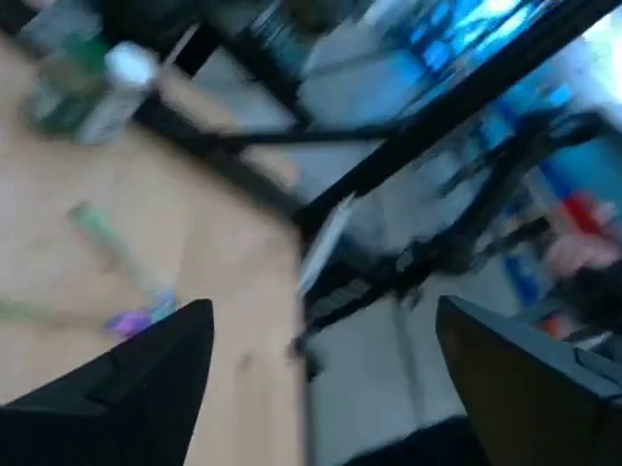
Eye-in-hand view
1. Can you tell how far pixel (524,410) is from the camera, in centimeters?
8cm
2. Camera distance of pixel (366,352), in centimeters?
221cm
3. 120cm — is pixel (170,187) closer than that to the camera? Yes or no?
yes
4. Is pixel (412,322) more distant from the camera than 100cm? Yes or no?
yes
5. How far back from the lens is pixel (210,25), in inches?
30in
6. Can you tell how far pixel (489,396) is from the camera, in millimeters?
86mm
